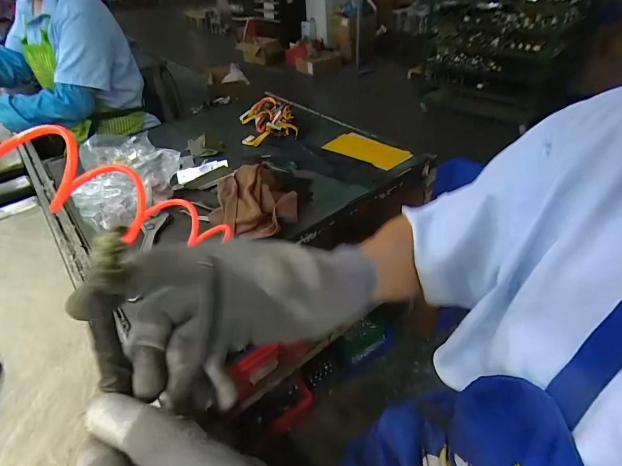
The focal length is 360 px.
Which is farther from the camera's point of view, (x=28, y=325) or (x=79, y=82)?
(x=79, y=82)

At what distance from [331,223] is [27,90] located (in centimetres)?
150.1

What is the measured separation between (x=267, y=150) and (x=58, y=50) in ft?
2.43

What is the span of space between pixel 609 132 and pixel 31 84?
73.86 inches

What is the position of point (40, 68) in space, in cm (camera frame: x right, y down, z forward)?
(-89.8, -54.6, 119.1)

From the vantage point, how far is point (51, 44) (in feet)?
3.63

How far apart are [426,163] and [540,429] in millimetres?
741

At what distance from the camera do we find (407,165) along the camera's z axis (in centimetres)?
90.7

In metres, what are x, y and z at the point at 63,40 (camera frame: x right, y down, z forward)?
(-0.760, -0.590, 1.101)

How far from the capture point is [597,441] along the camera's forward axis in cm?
19.0

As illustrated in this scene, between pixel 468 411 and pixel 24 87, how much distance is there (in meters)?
1.88

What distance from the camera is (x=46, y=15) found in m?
1.12

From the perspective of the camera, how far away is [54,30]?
109.9 cm

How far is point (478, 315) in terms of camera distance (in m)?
0.30

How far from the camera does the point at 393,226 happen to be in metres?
0.40

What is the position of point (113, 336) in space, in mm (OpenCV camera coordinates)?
(-97, 51, 177)

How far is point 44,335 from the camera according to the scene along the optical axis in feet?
1.91

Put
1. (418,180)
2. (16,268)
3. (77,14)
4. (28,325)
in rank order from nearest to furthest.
(28,325) < (16,268) < (418,180) < (77,14)

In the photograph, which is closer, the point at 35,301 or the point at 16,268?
the point at 35,301

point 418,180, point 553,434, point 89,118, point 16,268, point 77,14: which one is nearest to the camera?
point 553,434

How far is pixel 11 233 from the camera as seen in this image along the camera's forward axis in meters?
0.80
